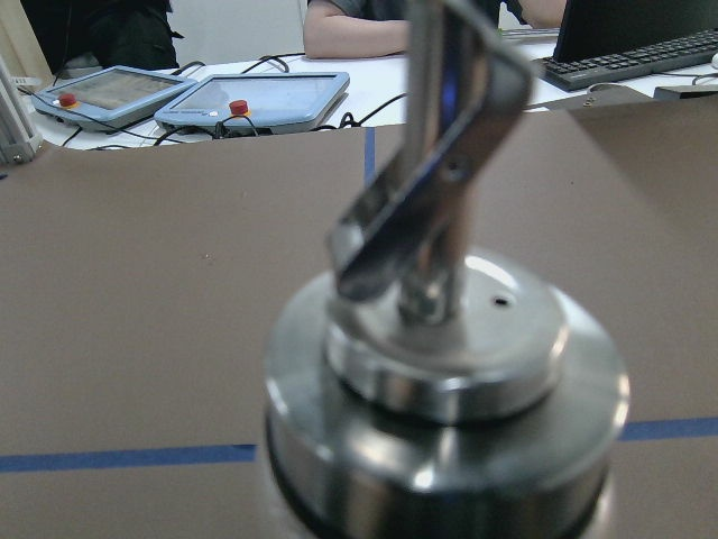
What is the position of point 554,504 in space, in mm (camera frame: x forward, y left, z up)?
(120, -45, -55)

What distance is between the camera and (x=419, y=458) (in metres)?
0.12

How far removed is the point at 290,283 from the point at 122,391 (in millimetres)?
126

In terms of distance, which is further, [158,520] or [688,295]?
[688,295]

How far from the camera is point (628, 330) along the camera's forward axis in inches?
12.02

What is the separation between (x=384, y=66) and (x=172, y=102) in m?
0.42

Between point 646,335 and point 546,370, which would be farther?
point 646,335

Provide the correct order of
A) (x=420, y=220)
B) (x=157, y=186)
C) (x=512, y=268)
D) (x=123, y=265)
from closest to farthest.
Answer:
(x=420, y=220) → (x=512, y=268) → (x=123, y=265) → (x=157, y=186)

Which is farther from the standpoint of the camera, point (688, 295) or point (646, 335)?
point (688, 295)

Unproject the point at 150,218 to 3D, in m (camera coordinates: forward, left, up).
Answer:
(0.461, 0.186, 0.044)

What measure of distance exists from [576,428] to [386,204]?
0.07 meters

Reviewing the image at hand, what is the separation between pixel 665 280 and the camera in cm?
33.6

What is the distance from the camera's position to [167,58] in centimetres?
138.3

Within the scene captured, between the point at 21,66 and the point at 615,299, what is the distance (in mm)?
1313

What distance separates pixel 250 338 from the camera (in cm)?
32.9

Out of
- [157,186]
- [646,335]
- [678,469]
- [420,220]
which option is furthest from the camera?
[157,186]

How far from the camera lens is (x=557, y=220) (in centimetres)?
40.1

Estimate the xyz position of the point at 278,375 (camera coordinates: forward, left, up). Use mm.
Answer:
(138, 22, -29)

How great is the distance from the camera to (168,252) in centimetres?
41.6

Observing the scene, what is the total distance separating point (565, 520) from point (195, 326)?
0.884 feet

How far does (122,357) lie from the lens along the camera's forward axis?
0.33 metres

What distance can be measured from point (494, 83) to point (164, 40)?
152.1 centimetres

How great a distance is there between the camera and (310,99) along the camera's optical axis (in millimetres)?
877
